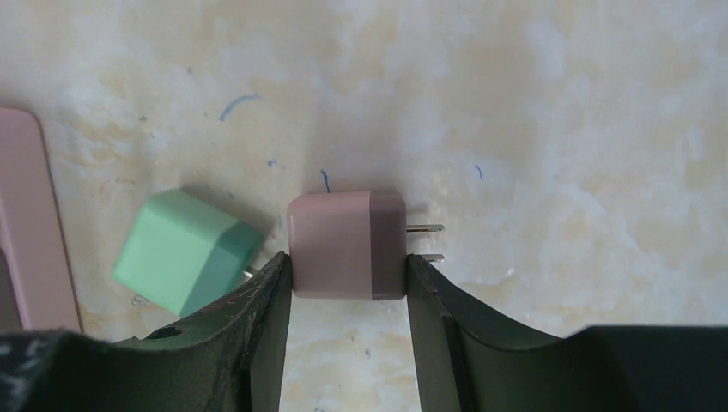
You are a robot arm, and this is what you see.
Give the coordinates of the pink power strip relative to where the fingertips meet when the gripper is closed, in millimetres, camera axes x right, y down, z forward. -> (-129, 7, -2)
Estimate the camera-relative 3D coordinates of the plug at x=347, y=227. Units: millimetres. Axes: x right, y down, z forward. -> (-6, 7, 139)
